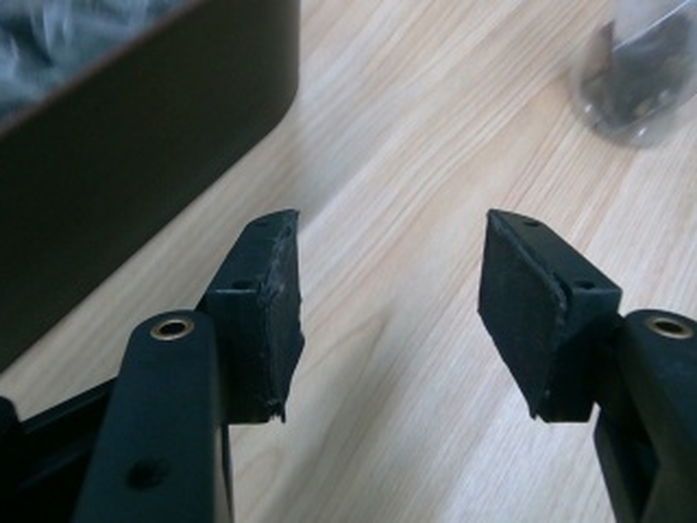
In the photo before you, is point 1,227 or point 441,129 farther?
point 441,129

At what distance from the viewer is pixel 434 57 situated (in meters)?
0.20

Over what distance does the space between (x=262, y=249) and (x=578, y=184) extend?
0.14 metres

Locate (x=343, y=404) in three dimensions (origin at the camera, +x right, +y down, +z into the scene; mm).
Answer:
(-1, 40, 134)

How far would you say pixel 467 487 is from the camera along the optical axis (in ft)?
0.42

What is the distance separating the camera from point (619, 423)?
7.2 centimetres

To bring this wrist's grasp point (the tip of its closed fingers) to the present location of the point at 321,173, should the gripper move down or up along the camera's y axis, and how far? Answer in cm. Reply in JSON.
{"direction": "up", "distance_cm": 3.3}

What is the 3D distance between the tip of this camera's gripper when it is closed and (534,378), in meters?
0.04

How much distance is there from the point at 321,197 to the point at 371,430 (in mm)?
76

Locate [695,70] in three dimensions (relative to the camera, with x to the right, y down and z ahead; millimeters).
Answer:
(121, -67, 161)

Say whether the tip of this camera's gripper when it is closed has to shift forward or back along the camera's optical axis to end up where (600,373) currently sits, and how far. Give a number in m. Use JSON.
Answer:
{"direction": "back", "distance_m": 0.035}

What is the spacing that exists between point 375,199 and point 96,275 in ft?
0.29

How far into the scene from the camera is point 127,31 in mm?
114

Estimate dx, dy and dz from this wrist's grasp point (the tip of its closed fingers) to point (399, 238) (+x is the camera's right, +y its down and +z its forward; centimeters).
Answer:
(0.5, -1.0, 4.6)

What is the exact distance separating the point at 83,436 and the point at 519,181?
15.5 cm

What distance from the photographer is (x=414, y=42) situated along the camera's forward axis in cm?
19.7

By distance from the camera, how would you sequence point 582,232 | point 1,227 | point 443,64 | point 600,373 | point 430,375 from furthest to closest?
point 443,64 > point 582,232 > point 430,375 > point 1,227 > point 600,373

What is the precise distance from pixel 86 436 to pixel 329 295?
86mm

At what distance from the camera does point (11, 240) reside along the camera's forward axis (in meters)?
0.10

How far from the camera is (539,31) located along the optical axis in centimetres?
20.8

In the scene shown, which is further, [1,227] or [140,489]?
[1,227]

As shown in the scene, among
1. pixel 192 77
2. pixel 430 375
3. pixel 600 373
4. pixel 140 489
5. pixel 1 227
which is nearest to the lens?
pixel 140 489

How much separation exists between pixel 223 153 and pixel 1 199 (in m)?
0.07

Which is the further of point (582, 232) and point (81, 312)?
point (582, 232)

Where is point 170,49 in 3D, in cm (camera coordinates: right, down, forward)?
(-4.0, -4.8, 10.6)

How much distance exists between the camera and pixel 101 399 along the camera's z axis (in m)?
0.07

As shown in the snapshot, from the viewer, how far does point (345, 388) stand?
136 mm
